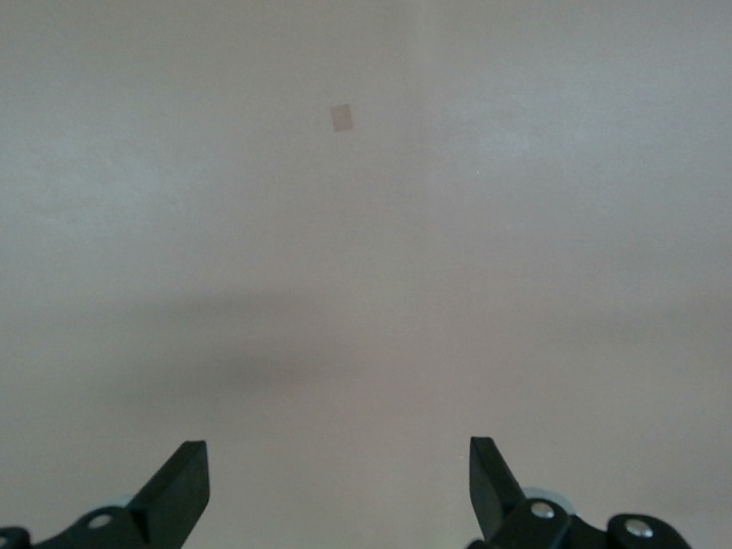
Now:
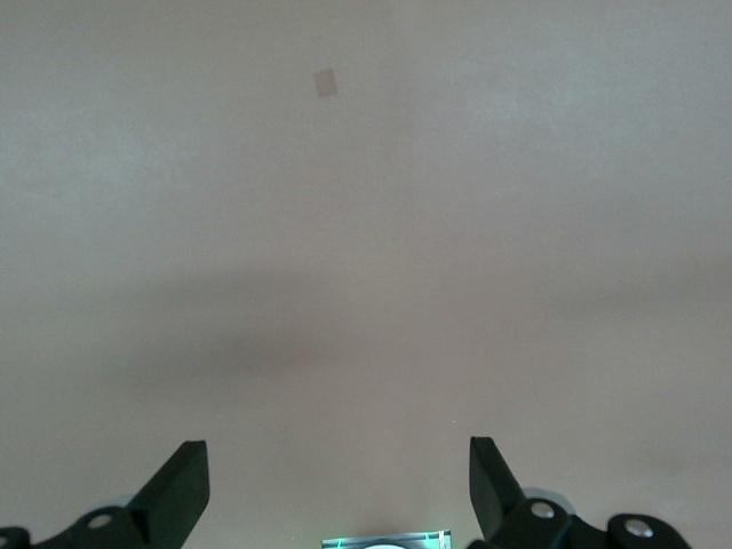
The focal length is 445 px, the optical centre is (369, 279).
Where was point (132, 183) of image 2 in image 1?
[146, 210]
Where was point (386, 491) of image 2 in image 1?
[389, 527]
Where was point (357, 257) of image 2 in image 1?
[367, 289]
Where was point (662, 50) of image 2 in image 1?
[670, 96]
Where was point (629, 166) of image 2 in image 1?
[638, 205]
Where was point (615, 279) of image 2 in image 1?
[625, 316]
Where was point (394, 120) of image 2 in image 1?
[407, 155]
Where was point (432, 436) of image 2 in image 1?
[439, 471]
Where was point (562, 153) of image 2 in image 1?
[572, 191]
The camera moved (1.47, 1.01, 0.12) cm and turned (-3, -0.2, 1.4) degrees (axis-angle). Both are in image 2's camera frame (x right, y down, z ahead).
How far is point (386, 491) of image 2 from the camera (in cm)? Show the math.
Match in image 1: (389, 527)
Lens distortion: small
Corrected for the turn = (389, 527) rotated by (3, 0.2, -1.4) degrees = (396, 497)
Disparity in x = 396 − 386 = 10 px
Pixels from centre = 396 − 369 = 27 px
Depth = (focal length × move right − pixels from centre × move ahead) ÷ disparity = (445 × 1.47 − 27 × 0.12) ÷ 10 = (654.15 − 3.24) ÷ 10 = 650.91 ÷ 10 = 65.1 cm
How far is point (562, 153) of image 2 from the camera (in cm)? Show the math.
Match in image 1: (572, 191)
Lens distortion: small
Corrected for the turn = (572, 191) rotated by (3, 0.2, -1.4) degrees = (574, 161)
Disparity in x = 574 − 562 = 12 px
Pixels from centre = 574 − 369 = 205 px
Depth = (focal length × move right − pixels from centre × move ahead) ÷ disparity = (445 × 1.47 − 205 × 0.12) ÷ 12 = (654.15 − 24.6) ÷ 12 = 629.55 ÷ 12 = 52.5 cm
